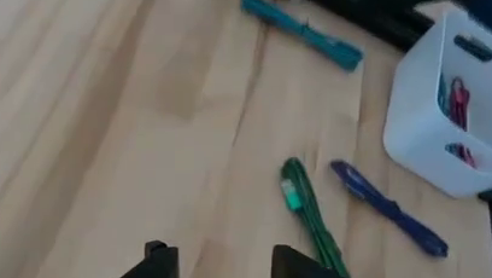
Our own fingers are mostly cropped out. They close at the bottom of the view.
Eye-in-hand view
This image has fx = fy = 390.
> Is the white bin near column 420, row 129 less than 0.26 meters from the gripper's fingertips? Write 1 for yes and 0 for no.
0
